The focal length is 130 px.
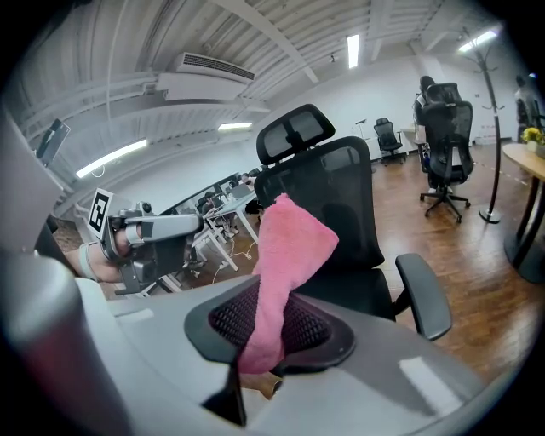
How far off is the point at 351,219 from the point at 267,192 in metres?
0.320

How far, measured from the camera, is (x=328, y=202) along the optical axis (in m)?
0.394

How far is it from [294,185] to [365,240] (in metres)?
0.305

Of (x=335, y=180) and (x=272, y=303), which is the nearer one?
(x=272, y=303)

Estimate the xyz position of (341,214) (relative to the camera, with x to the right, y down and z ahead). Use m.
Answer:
(0.215, -0.012, 0.382)

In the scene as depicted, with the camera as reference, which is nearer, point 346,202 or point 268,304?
point 268,304

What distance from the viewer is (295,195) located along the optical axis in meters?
0.451

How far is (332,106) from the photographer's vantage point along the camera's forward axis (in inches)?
90.60

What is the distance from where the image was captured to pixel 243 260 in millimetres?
1792

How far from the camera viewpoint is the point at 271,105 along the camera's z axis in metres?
2.991

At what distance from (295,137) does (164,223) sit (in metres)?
0.452

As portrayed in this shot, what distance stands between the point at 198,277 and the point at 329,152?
2356mm

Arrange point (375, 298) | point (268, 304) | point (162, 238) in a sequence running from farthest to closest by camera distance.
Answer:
1. point (375, 298)
2. point (162, 238)
3. point (268, 304)

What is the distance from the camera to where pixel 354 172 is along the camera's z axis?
0.332 metres

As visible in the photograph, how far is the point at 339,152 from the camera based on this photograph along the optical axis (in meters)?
0.339

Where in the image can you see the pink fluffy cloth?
(284, 255)

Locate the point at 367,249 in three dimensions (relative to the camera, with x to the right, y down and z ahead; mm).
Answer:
(310, 103, 364)

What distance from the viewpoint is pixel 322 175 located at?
38.6cm
